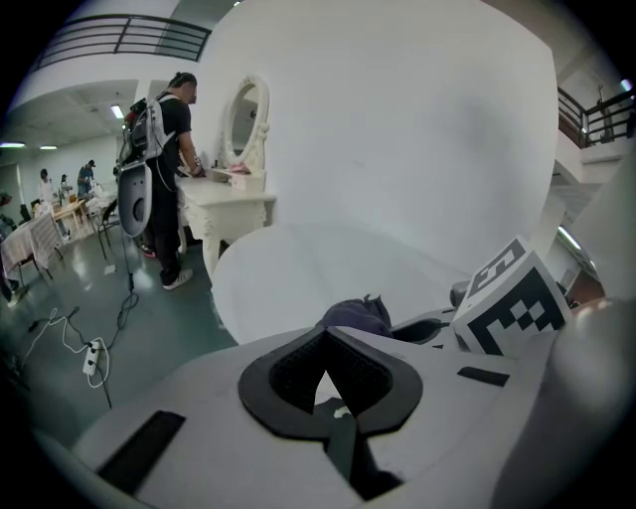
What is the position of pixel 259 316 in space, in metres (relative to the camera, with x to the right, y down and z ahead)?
(-0.088, 0.088, 0.192)

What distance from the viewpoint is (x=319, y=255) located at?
1.216 ft

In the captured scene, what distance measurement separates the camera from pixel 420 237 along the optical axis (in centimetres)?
53.2

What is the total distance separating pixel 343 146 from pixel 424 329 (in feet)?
2.300

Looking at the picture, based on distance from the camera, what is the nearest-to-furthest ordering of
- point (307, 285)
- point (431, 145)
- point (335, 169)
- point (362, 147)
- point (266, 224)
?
point (307, 285), point (431, 145), point (362, 147), point (335, 169), point (266, 224)

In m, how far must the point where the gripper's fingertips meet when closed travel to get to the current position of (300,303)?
0.132

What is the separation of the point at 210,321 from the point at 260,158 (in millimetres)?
1170

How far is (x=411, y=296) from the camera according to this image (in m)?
0.306

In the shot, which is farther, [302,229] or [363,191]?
[363,191]

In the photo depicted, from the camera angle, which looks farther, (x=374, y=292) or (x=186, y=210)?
(x=186, y=210)

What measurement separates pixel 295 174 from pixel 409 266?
27.69 inches

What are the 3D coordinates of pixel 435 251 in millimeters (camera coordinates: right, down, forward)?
(443, -9, 514)

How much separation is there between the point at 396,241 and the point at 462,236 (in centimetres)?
26.3

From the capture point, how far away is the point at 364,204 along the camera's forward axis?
61.4 cm

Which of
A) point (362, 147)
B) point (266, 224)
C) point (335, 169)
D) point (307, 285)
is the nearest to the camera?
point (307, 285)

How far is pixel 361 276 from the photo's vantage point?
1.092 feet

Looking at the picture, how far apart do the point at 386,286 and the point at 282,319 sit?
0.233m

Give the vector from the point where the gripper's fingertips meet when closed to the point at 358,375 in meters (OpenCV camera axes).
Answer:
(0.012, 0.016, -0.040)

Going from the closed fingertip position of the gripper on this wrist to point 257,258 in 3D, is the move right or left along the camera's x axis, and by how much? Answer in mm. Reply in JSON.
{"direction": "left", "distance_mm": 146}

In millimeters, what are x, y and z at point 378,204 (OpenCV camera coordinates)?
(226, -203, 583)

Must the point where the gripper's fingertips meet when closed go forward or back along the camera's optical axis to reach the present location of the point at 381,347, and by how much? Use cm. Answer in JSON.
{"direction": "back", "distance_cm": 3.5}

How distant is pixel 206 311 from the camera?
3.048ft

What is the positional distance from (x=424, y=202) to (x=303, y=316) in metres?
0.568

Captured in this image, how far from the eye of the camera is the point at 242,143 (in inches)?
34.91

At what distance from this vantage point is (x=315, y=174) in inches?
27.11

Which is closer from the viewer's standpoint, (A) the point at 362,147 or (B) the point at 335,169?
(A) the point at 362,147

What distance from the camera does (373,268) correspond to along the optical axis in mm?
372
